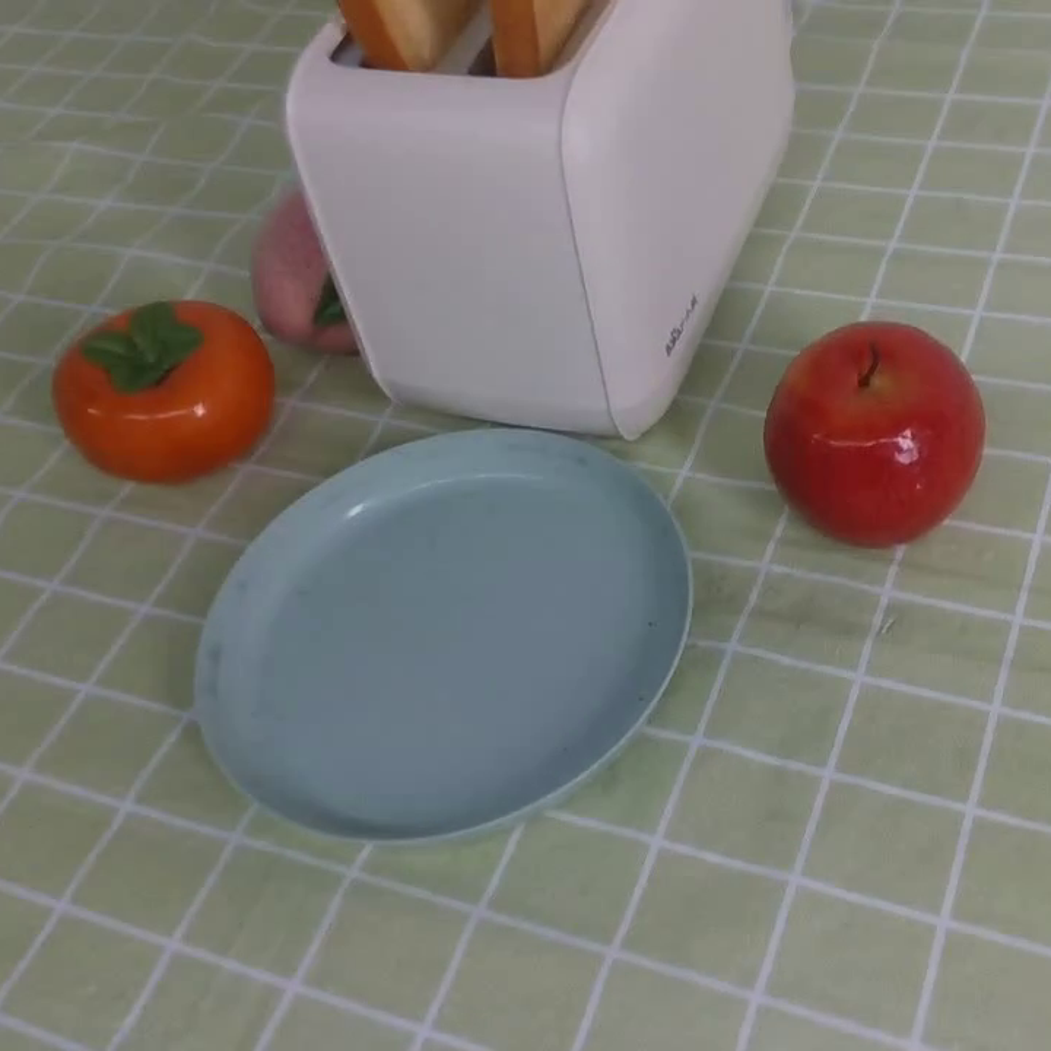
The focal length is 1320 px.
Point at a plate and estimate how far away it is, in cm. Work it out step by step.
Pixel: (444, 637)
Endpoints: (201, 727), (686, 548)
Size in the image = √((686 − 201)² + (727 − 548)²) = 517 px
Physical size ≈ 18.9 cm
Depth = focal length × physical size / size in the image = 1320 × 18.9 / 517 = 48.3 cm
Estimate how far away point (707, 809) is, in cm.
44.5
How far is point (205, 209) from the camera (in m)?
0.724
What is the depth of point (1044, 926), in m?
0.401
